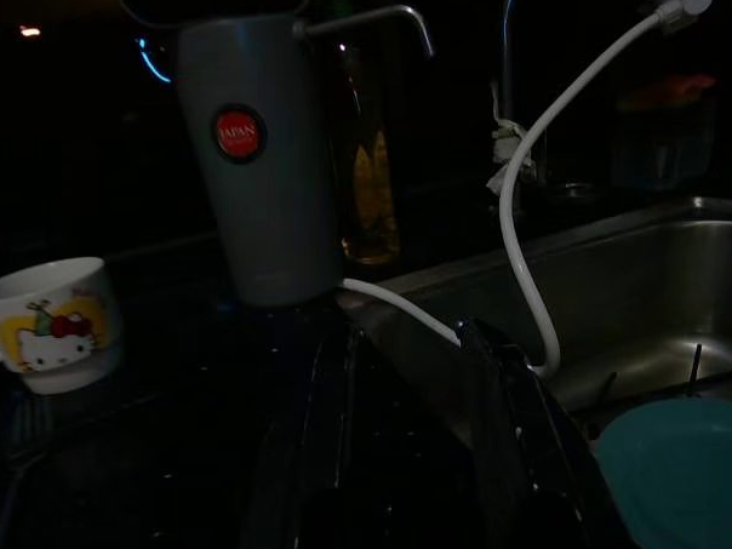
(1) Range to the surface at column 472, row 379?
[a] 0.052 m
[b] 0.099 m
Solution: b
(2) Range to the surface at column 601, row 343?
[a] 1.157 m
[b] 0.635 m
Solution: b
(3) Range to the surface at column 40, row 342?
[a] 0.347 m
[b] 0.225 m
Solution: a
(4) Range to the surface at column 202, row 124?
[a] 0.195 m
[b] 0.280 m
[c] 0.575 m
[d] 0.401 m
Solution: d
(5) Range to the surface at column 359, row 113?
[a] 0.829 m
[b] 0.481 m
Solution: b
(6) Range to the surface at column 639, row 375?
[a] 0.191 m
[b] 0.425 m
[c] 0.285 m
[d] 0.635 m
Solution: d
